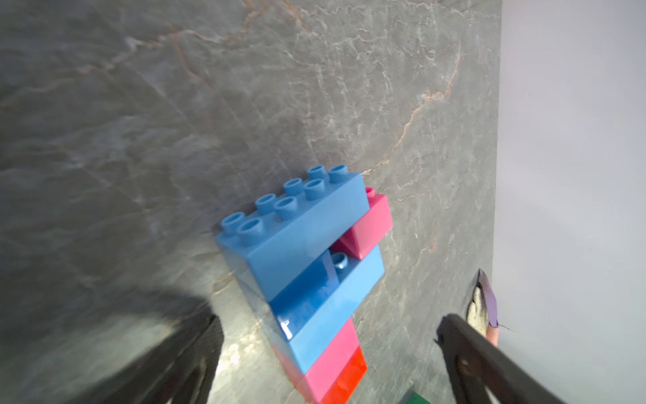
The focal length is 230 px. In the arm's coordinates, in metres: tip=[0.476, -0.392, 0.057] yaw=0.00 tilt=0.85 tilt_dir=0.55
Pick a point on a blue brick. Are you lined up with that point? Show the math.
Blue brick: pixel (270, 243)
Going straight down, the gripper lands at: (320, 324)
Offset right in the image: about -0.023 m
Offset up in the image: about 0.037 m
Image right, in the arm's axes = (cos(yaw), sin(yaw)) = (cos(0.00), sin(0.00)) = (1.000, 0.000)
Image up, in the arm's axes = (-sin(yaw), cos(yaw)) = (0.000, 1.000)
Move = offset right * image right + offset up * image up = -0.023 * (1.000, 0.000) + 0.037 * (0.000, 1.000) = (-0.023, 0.037) m
Goal = tip + move = (0.476, -0.392) + (-0.023, 0.037) = (0.453, -0.355) m
Distance to move = sqrt((-0.023)^2 + 0.037^2) = 0.044 m
Lined up (within 0.02 m)? 0.044 >= 0.02, so no
